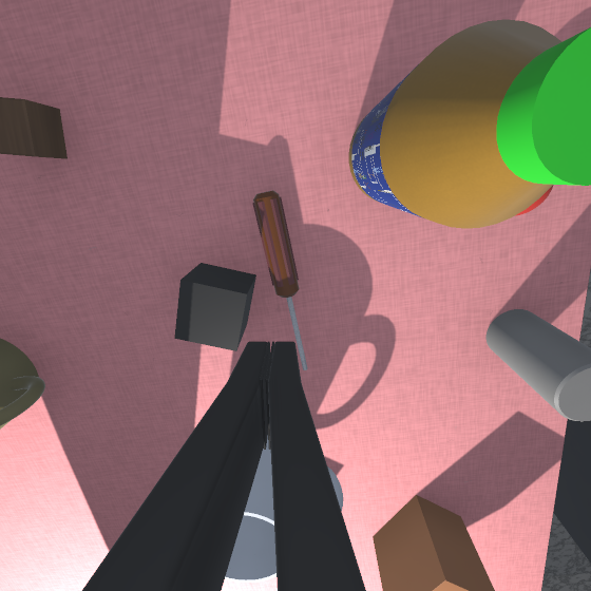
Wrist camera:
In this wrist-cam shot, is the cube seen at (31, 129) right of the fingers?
no
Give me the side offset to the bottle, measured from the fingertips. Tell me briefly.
Maybe 53 mm to the right.
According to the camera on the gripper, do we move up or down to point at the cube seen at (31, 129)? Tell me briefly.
Direction: up.
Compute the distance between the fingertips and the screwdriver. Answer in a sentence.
I estimate 122 mm.
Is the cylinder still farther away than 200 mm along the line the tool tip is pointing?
no
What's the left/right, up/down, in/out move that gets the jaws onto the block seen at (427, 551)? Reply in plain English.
121 mm to the right, 237 mm down and 97 mm forward in the hand's frame.
